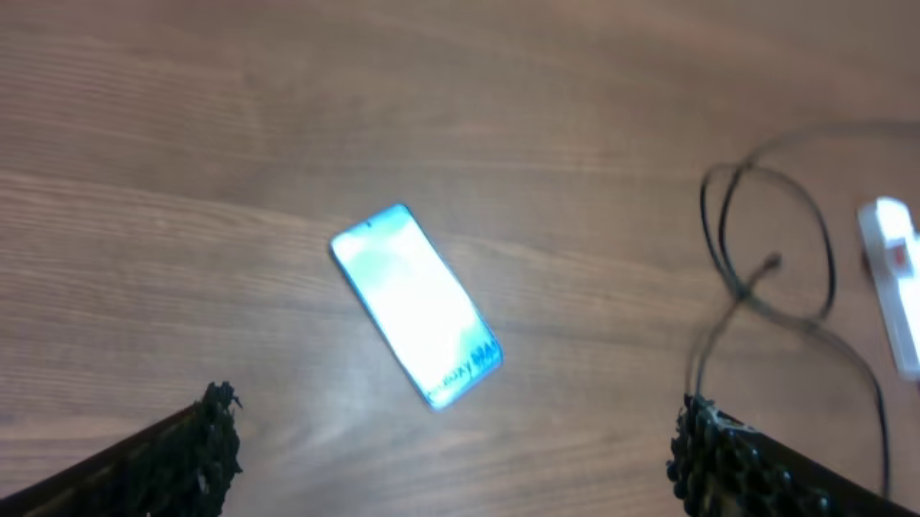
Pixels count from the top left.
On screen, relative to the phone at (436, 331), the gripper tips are lower.
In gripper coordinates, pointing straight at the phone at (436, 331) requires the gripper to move down.
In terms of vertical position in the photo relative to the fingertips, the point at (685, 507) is further down.
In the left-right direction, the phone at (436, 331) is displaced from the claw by 2.0 cm to the left.
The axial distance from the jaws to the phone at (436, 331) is 24.4 cm.
